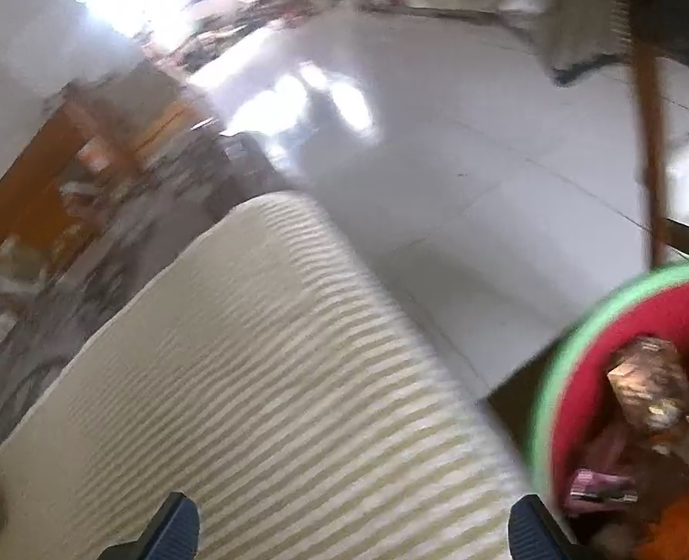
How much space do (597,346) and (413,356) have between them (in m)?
0.135

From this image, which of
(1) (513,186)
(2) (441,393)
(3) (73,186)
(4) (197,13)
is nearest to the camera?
(2) (441,393)

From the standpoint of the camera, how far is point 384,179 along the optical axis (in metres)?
1.736

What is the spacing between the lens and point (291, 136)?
8.005ft

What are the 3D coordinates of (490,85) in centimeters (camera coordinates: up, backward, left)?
(84.9, -182.8, -59.7)

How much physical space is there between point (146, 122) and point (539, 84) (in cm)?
245.6

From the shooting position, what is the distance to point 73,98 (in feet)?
2.091

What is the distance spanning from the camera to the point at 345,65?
108.90 inches

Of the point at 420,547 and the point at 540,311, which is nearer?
the point at 420,547

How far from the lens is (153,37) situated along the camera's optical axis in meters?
4.164

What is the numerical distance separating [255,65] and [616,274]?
12.194ft

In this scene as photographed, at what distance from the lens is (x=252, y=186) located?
1.462ft

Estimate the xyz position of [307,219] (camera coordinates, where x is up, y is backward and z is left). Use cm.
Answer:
(4.6, -35.7, 2.7)

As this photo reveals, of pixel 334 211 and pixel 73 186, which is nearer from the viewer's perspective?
pixel 73 186

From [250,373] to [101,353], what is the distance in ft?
0.723

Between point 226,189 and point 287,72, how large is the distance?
3185 mm

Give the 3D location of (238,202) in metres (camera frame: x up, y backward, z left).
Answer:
(0.075, -0.436, 0.098)

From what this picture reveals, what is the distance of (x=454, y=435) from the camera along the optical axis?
188 millimetres

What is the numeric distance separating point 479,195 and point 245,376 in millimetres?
1284

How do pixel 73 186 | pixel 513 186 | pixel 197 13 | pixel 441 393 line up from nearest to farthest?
pixel 441 393, pixel 73 186, pixel 513 186, pixel 197 13

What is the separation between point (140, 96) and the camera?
298.0 cm

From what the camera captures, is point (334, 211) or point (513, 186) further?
point (334, 211)

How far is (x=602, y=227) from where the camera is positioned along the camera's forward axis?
3.668 ft
